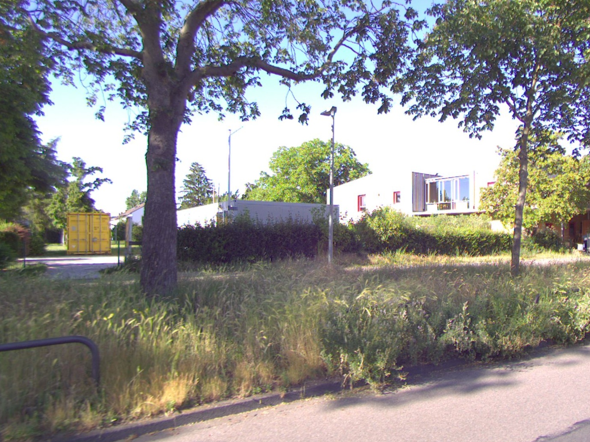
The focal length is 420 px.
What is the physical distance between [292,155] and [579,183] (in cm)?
4099

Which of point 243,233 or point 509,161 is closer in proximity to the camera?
point 243,233

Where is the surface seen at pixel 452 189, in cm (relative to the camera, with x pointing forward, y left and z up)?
(4145, -1603, 313)

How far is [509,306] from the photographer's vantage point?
6164 millimetres

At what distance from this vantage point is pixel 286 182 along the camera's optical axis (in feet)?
191

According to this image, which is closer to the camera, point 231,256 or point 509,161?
point 231,256

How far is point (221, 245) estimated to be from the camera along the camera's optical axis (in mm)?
16321

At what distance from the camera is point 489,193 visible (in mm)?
26683

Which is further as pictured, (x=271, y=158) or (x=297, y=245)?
(x=271, y=158)

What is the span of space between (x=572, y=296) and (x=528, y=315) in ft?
3.12

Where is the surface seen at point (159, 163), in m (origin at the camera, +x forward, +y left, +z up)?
(6.45, 1.96, 0.81)

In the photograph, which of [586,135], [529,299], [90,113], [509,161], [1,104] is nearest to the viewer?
[529,299]

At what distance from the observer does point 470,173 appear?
130 feet

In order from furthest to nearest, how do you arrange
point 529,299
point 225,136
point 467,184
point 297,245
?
point 467,184
point 225,136
point 297,245
point 529,299

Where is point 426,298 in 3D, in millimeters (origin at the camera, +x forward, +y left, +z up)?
(6333, -2036, -1165)

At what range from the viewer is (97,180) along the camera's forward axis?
50.3 m

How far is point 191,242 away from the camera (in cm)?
1577

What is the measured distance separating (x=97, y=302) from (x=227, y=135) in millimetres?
15278

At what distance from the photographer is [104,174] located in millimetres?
51280

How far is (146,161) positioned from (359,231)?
1361cm

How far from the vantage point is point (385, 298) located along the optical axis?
4.73 meters

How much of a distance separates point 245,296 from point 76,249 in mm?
25465

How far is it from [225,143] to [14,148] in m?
8.33
